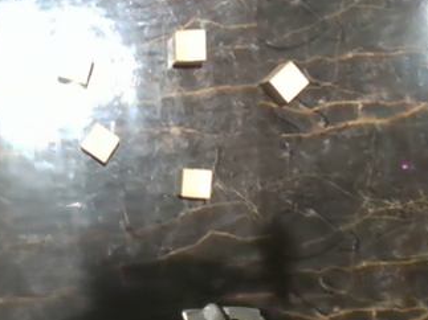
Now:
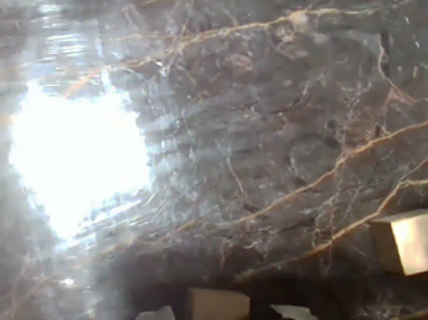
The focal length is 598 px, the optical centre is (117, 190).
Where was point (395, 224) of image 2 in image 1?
[178, 34]
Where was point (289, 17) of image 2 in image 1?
out of view
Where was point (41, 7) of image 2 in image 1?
out of view
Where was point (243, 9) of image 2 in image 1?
out of view
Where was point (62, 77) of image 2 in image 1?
out of view
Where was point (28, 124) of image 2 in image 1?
out of view
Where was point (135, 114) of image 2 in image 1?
out of view
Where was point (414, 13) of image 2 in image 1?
out of view
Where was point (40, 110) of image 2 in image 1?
out of view
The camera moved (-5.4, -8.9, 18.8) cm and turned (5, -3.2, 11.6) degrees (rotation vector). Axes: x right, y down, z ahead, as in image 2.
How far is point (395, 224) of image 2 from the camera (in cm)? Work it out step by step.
Match in image 1: (178, 34)
Lens distortion: small
Without the rotation = (178, 34) rotated by (-5, 3.2, -11.6) degrees = (183, 75)
Shift in x = 183 - 395 = -212 px
Pixels from centre = 183 - 117 = 66 px
Depth = (focal length * move right - pixels from centre * move ahead) / shift = (598 * (-5.4) - 66 * 18.8) / (-212) = (-3229.2 - 1240.8) / (-212) = -4470 / (-212) = 21.1 cm
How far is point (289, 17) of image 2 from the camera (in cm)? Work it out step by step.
Match in image 1: out of view, so can't triangulate
Depth ~ 23.3 cm
